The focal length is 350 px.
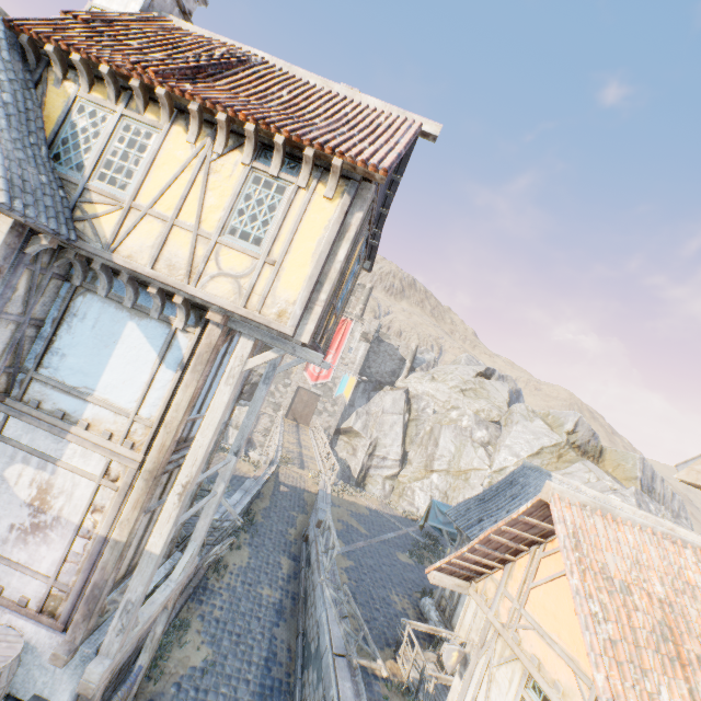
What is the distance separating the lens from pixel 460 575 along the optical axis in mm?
7844

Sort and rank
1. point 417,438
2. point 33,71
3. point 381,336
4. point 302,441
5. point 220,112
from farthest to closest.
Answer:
point 381,336 > point 417,438 > point 302,441 > point 33,71 > point 220,112

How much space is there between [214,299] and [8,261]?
10.3 ft

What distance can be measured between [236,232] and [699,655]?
9410 mm

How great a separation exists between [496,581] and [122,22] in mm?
14062

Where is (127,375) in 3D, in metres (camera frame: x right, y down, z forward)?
(-3.98, 0.44, 6.26)

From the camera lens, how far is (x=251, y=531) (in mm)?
15641

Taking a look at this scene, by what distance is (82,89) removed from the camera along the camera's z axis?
6059mm

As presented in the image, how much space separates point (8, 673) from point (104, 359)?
15.2ft

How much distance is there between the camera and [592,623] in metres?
4.59

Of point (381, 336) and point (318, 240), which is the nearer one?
point (318, 240)

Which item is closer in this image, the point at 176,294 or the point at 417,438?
the point at 176,294

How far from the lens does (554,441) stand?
1307 inches

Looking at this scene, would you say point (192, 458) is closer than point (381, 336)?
Yes

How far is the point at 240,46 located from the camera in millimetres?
8344

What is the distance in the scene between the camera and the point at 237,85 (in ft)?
23.0

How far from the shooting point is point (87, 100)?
6.07 metres

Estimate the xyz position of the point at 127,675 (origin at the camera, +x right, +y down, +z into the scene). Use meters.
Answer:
(-5.47, 7.97, 8.60)

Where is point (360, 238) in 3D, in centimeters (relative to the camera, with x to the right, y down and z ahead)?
(20, -216, 673)

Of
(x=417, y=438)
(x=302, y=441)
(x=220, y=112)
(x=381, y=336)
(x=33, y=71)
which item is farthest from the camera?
(x=381, y=336)

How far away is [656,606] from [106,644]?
8531mm

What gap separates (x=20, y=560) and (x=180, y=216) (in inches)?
254

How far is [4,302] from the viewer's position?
555 centimetres
